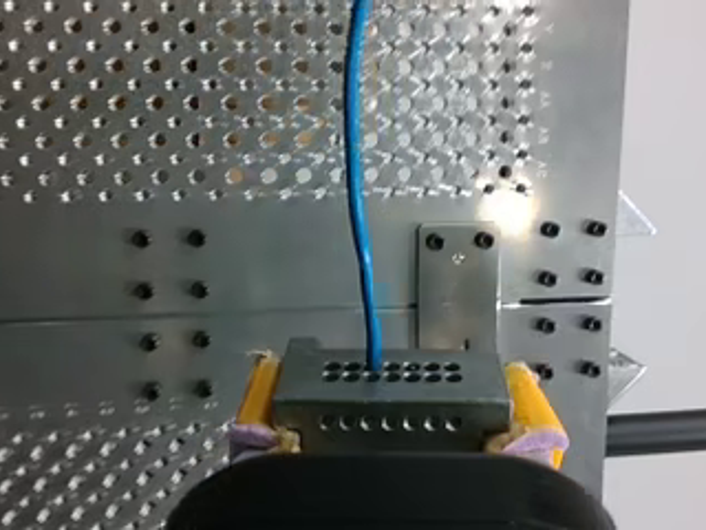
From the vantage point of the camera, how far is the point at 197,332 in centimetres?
39.6

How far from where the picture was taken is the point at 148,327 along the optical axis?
1.293 feet

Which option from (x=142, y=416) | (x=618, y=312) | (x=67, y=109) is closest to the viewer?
(x=67, y=109)

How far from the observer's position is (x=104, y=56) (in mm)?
371

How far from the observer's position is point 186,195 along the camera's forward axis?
0.385 m

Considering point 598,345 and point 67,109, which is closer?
point 67,109

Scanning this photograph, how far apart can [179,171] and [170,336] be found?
3.80 inches

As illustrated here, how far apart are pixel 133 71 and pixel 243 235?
106 millimetres

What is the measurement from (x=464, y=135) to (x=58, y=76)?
8.91 inches

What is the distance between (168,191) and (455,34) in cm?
18.6

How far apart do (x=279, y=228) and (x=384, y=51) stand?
117mm

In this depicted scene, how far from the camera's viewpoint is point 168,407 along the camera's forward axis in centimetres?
40.2

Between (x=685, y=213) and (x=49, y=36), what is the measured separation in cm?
39.0

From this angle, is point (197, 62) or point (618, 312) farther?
point (618, 312)

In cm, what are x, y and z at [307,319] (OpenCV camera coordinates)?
(-2.7, 3.3, 40.0)

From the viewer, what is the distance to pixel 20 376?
1.290ft

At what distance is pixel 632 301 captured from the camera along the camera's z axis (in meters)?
0.435

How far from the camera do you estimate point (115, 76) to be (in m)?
0.373

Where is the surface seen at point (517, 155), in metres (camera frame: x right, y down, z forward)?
(0.098, -0.065, 0.395)

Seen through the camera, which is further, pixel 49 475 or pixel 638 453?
pixel 638 453

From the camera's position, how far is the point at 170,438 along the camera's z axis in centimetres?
40.5

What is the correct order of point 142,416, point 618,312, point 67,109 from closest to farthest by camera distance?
1. point 67,109
2. point 142,416
3. point 618,312

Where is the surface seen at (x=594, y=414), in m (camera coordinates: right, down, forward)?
(0.156, 0.096, 0.421)
